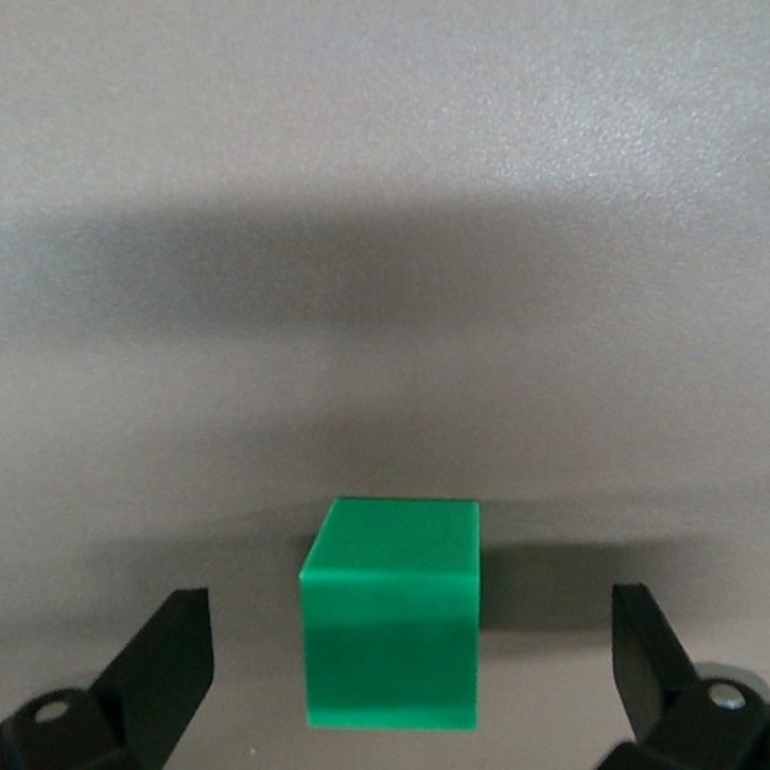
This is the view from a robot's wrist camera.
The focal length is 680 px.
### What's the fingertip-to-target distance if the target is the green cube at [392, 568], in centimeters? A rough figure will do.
3 centimeters

